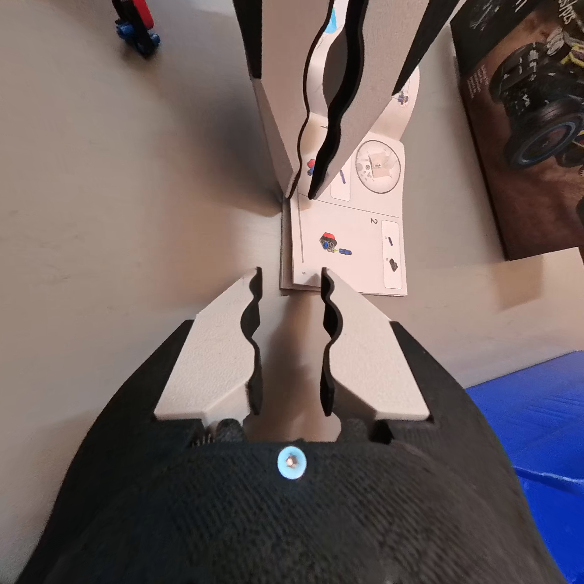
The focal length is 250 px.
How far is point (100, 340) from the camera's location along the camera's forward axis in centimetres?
12.5

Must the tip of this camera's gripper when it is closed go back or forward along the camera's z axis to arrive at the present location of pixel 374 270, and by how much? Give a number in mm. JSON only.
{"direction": "forward", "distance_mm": 36}

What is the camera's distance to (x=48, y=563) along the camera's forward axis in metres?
0.041

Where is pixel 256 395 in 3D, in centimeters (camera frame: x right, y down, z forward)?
(-1.1, 3.3, 7.7)

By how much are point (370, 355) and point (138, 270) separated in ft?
0.418

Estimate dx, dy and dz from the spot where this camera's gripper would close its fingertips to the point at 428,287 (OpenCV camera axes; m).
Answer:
(0.114, 0.010, 0.053)

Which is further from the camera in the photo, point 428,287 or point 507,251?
point 507,251

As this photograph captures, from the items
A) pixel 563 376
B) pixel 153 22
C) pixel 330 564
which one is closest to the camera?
pixel 330 564

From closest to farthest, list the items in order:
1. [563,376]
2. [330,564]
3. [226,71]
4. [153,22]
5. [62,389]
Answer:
[330,564], [62,389], [153,22], [226,71], [563,376]

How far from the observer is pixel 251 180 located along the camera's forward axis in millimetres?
163

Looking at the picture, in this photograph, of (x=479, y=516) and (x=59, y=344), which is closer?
(x=479, y=516)

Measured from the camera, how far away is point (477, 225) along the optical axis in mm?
238

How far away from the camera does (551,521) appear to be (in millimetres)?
217

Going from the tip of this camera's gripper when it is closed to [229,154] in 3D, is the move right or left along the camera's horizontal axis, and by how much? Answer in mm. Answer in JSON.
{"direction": "left", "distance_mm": 41}

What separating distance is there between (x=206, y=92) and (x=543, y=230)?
11.39 inches

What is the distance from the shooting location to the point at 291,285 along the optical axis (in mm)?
163

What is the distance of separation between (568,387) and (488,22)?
31.6 centimetres

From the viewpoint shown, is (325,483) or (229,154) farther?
(229,154)

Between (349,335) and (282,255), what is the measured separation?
0.092 metres

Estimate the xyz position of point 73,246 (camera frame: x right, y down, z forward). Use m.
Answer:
(-0.112, -0.023, 0.126)

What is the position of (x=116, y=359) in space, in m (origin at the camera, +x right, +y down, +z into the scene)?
(-0.091, 0.035, 0.126)

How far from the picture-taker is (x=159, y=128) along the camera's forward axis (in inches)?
5.80

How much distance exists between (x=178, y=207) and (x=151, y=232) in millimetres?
22

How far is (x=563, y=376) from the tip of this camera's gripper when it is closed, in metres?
0.233

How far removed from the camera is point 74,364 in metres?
0.120

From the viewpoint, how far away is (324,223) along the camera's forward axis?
0.582ft

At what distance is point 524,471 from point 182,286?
6.85 inches
